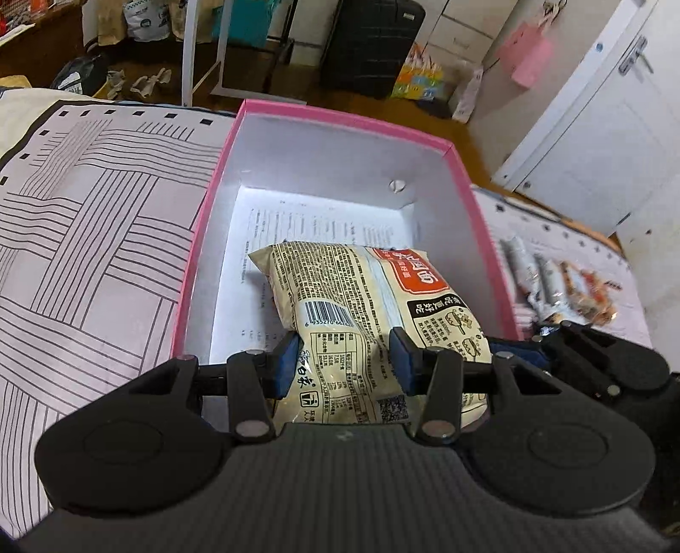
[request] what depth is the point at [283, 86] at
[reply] 123 cm
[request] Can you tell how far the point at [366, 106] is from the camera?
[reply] 133 cm
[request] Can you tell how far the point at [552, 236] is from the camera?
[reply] 45 cm
